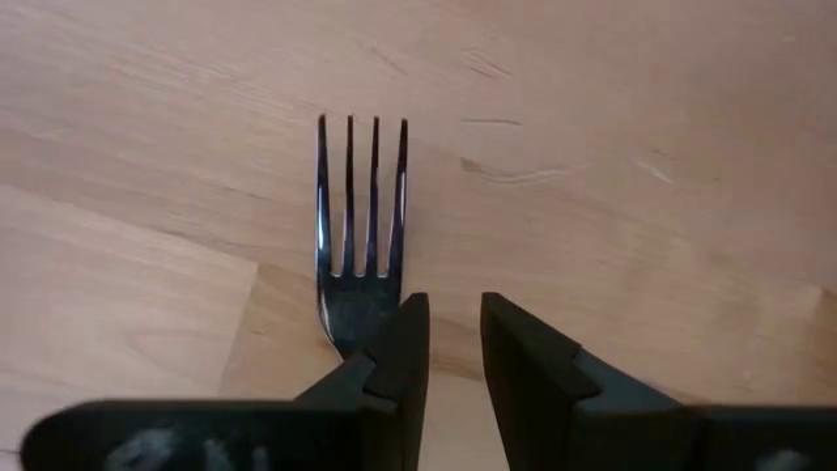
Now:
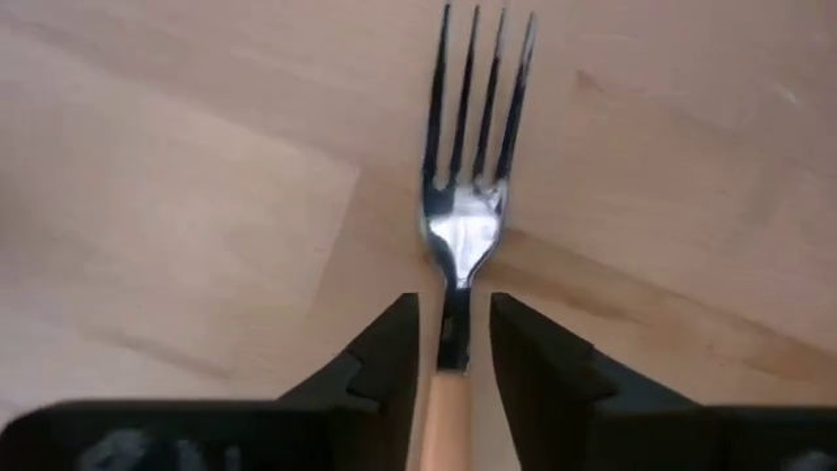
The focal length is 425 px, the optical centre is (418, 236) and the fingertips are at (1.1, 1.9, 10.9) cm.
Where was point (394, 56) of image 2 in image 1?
[277, 166]
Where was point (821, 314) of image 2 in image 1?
[703, 368]
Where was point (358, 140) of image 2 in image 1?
[254, 237]
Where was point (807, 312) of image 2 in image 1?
[690, 366]
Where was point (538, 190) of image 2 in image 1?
[430, 271]
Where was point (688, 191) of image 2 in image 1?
[571, 263]
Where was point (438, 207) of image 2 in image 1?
[336, 293]
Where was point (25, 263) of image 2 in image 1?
out of view
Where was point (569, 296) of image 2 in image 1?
[465, 367]
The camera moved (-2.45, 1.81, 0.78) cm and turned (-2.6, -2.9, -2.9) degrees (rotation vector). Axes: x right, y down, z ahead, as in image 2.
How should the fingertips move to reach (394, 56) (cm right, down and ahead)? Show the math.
Same point in image 1: (277, 166)
Lens distortion: small
Without the rotation = (277, 166) rotated by (2.6, 2.9, 2.9) degrees = (304, 141)
Disparity in x = 304 - 394 = -90 px
Pixels from centre = 304 - 418 = -114 px
Depth = (focal length * move right - pixels from centre * move ahead) / disparity = (425 * (-2.45) - (-114) * 0.78) / (-90) = (-1041.25 - (-88.92)) / (-90) = -952.33 / (-90) = 10.6 cm
Right of the camera = (x - centre x) * depth / focal length = (394 - 418) * 10.6 / 425 = -0.6 cm
Down from the camera = (y - centre y) * depth / focal length = (56 - 236) * 10.6 / 425 = -4.5 cm
Offset = (right, down, depth) - fingertips = (-0.6, -4.5, 10.6) - (1.1, 1.9, 10.9) = (-1.7, -6.4, -0.3) cm
Would the fingertips close on that exact spot? no
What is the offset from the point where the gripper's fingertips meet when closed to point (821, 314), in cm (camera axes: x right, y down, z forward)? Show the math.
Same point in image 1: (703, 368)
Lens distortion: small
Without the rotation = (703, 368) rotated by (2.6, 2.9, 2.9) degrees = (724, 366)
Disparity in x = 724 - 821 = -97 px
Pixels from centre = 724 - 418 = 306 px
Depth = (focal length * move right - pixels from centre * move ahead) / disparity = (425 * (-2.45) - 306 * 0.78) / (-97) = (-1041.25 - 238.68) / (-97) = -1279.93 / (-97) = 13.2 cm
Right of the camera ~ 12.7 cm
Down from the camera ~ 2.4 cm
Offset = (right, down, depth) - fingertips = (12.7, 2.4, 13.2) - (1.1, 1.9, 10.9) = (11.6, 0.5, 2.3) cm
Would the fingertips close on that exact spot? no
